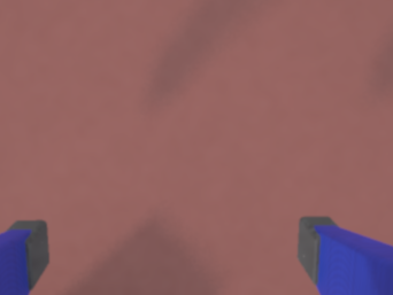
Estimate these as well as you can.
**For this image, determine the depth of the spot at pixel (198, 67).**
16.7cm

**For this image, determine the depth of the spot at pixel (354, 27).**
17.4cm

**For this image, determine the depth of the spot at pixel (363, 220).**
16.8cm

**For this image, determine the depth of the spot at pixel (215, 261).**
16.2cm

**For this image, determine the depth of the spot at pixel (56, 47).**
16.3cm

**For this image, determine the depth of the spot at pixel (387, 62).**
17.4cm

